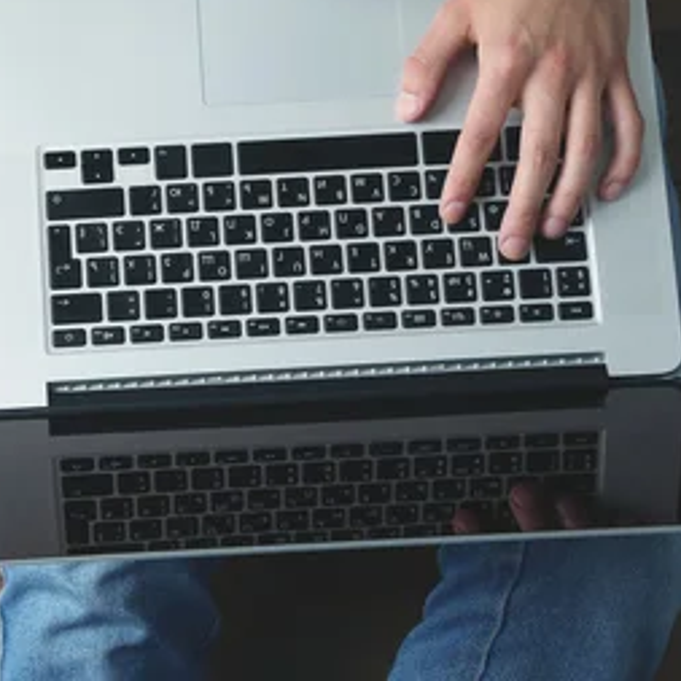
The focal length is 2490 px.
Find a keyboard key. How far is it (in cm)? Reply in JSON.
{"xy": [329, 154], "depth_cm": 123.1}
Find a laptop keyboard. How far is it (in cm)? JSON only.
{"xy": [292, 246], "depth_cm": 122.8}
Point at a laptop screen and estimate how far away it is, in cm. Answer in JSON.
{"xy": [343, 472], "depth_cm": 120.5}
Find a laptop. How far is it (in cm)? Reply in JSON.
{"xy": [294, 273], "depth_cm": 122.7}
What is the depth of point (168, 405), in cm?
123.1
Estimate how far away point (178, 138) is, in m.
1.24
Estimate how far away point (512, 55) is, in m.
1.21
